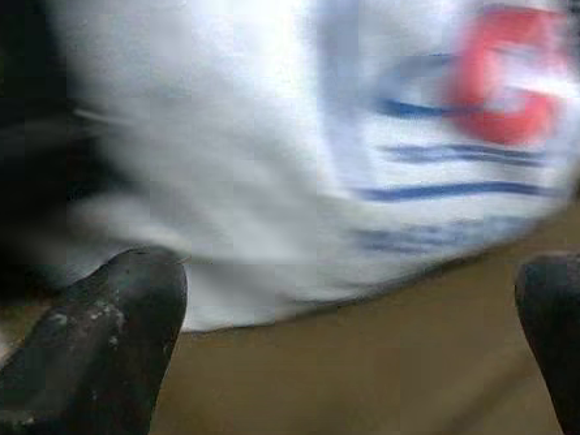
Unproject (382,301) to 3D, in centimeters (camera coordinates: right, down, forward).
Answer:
(4.5, 4.1, 25.3)

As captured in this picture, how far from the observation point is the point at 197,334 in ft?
0.75

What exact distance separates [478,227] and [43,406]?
0.23 m

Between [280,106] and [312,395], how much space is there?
0.359 feet

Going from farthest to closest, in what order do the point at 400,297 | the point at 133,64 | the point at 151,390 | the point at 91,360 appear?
1. the point at 400,297
2. the point at 133,64
3. the point at 151,390
4. the point at 91,360

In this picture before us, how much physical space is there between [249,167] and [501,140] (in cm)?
11.9

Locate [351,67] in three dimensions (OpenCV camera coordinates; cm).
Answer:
(2.4, -5.9, 21.0)

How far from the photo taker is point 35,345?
0.07 metres

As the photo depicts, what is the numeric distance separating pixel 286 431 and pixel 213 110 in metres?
0.12

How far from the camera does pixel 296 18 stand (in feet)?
0.65

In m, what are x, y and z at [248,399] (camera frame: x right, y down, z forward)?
(-0.015, 0.068, 0.196)

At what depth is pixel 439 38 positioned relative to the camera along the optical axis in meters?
0.21

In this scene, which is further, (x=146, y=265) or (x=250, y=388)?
(x=250, y=388)

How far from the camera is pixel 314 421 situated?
186 millimetres

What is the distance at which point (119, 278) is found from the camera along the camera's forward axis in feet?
0.27

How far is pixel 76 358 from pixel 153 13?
15.0 centimetres

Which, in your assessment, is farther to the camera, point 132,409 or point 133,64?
point 133,64

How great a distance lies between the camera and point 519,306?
0.10 meters

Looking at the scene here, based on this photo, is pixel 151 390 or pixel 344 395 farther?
pixel 344 395

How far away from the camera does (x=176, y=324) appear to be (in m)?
0.10

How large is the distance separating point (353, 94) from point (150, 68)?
7.8 centimetres

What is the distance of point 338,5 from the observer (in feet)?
0.66

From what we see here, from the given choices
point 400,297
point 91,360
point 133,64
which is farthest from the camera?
point 400,297
